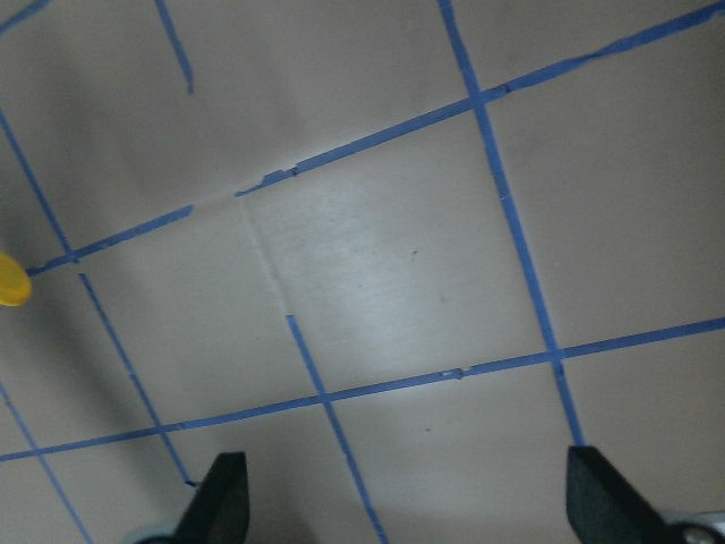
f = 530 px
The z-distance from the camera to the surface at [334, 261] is 20.5 in.
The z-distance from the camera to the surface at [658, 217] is 16.7 in.
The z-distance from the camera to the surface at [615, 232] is 17.2 in.
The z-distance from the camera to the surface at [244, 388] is 23.8 in.
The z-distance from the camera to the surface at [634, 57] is 15.5 in.
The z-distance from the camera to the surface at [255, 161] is 20.1 in.
